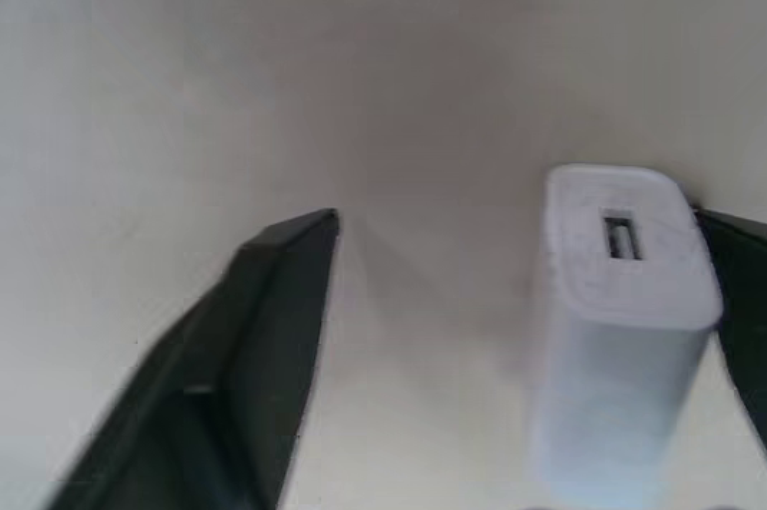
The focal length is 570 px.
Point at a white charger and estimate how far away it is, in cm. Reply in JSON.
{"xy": [621, 325], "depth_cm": 7.4}
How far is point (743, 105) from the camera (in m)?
0.092
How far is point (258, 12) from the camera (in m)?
0.091
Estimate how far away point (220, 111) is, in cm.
9.9
